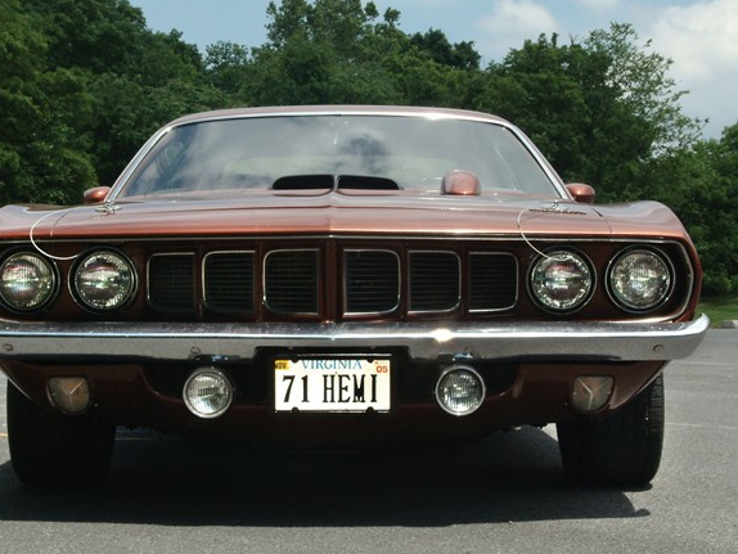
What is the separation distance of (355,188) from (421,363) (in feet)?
4.08

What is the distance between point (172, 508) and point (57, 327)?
30.9 inches

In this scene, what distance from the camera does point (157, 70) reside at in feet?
209

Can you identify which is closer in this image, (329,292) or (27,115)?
(329,292)

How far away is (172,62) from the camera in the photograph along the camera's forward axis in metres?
66.6

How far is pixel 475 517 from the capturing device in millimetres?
4307

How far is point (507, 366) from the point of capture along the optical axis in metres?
4.25

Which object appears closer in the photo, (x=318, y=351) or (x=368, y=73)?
(x=318, y=351)

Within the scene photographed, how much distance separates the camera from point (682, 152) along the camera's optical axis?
53695 millimetres

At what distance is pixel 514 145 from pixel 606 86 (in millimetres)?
49229

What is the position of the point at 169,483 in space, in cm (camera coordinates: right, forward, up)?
(-77, 498, -80)

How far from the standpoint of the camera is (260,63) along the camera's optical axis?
239ft

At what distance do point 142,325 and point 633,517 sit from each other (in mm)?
1753

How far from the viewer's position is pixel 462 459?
5.68 m

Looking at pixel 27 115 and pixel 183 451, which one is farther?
pixel 27 115

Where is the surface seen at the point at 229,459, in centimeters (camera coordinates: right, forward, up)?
(-61, 564, -80)

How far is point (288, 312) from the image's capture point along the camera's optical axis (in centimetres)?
415

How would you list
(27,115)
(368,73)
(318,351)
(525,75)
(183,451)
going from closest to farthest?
(318,351)
(183,451)
(27,115)
(525,75)
(368,73)

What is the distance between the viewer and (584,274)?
4242 mm

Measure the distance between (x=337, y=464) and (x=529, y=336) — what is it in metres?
1.67

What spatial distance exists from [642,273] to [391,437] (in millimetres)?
992

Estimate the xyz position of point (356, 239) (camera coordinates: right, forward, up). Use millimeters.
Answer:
(-39, 4121, 119)

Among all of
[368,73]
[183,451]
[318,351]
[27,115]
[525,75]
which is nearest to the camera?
[318,351]
